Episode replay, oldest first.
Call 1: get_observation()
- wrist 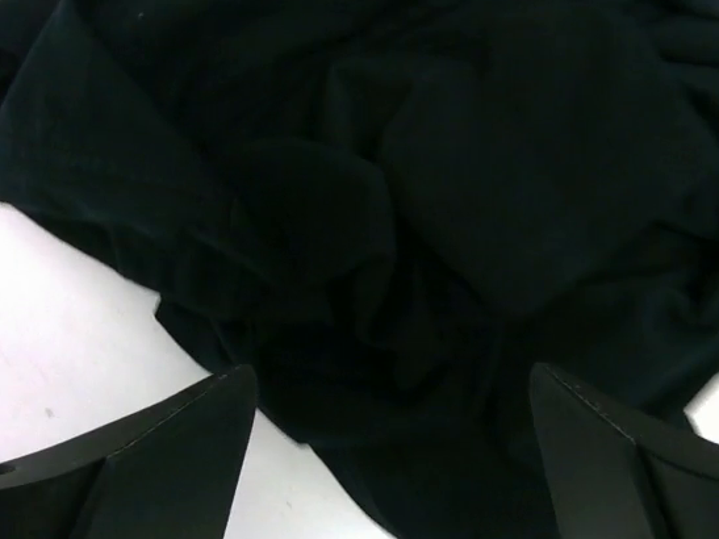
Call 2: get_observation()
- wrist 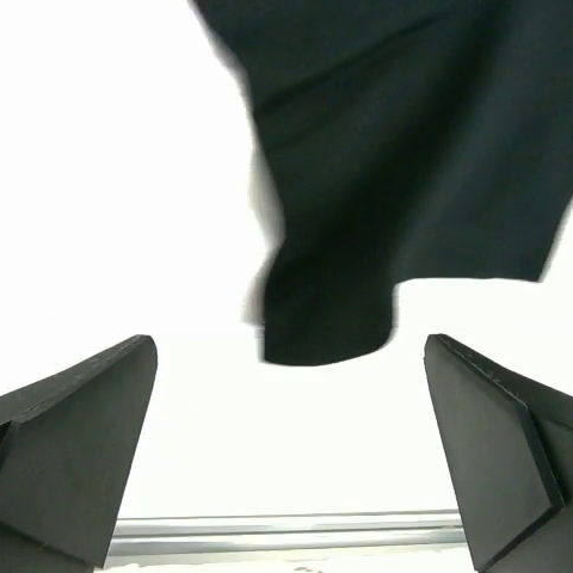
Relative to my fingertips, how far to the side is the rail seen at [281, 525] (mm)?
Left 8 millimeters
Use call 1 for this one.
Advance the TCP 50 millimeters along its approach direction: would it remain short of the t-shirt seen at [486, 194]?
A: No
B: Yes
B
